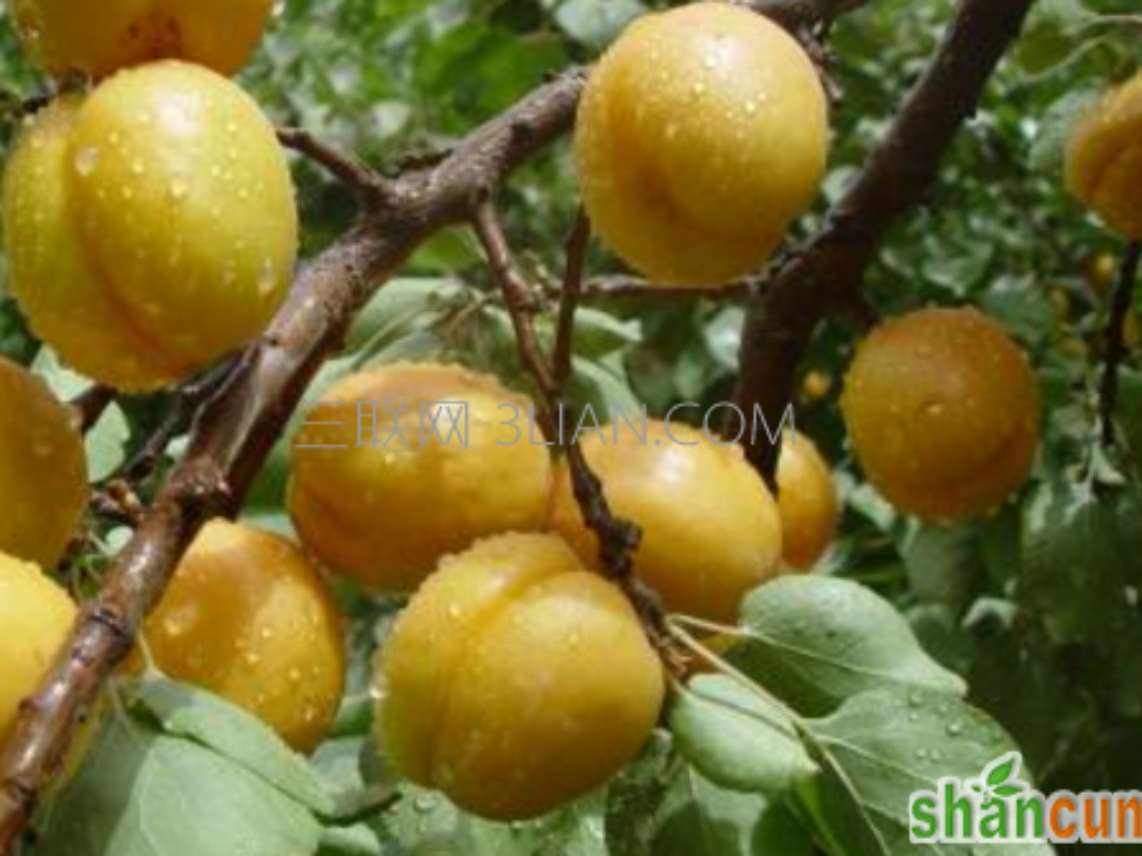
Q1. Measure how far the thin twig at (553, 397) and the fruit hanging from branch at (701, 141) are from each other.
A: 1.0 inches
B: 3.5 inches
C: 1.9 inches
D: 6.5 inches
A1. C

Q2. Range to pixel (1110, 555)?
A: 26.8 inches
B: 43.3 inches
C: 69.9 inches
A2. A

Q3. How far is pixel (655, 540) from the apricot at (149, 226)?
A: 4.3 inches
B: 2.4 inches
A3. A

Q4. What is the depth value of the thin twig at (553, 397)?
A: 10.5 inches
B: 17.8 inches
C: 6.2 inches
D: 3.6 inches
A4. B

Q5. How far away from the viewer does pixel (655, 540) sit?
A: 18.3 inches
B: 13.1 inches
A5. A

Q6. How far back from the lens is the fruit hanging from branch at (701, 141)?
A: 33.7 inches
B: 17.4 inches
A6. B

